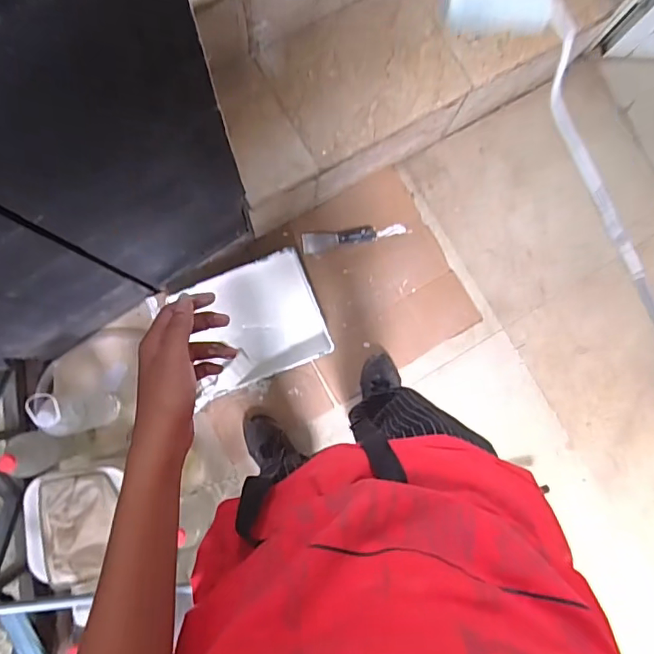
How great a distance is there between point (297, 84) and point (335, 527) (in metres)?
1.03

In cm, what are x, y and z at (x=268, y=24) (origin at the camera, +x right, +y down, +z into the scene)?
(-11.8, -61.0, 104.1)

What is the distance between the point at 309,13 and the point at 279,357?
2.487 feet

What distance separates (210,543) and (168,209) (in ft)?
1.98

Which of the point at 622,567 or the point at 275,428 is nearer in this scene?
the point at 275,428

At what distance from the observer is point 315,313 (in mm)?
1282

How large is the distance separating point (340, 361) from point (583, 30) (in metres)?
0.96

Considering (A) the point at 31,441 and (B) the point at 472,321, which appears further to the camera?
(B) the point at 472,321

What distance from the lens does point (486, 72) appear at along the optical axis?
3.711 feet

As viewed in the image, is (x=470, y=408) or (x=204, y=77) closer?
(x=204, y=77)

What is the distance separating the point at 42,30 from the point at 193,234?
0.68 meters

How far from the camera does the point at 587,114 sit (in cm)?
138.5

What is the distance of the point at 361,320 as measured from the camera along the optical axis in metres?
1.35

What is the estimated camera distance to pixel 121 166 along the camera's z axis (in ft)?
2.25

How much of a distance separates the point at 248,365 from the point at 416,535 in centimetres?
97.4

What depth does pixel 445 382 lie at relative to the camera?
4.528ft

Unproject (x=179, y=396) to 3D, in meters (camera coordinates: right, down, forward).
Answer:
(-0.110, 0.052, 0.388)

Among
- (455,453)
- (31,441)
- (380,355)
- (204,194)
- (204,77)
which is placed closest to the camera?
(455,453)

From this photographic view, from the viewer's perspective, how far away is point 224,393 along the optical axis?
4.145 feet

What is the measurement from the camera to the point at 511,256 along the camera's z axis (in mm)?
1381

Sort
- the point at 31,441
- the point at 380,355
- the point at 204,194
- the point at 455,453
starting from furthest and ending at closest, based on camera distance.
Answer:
the point at 380,355 > the point at 31,441 > the point at 204,194 > the point at 455,453

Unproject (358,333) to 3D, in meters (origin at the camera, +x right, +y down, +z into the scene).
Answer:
(0.082, 0.017, 1.346)

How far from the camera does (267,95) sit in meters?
1.12
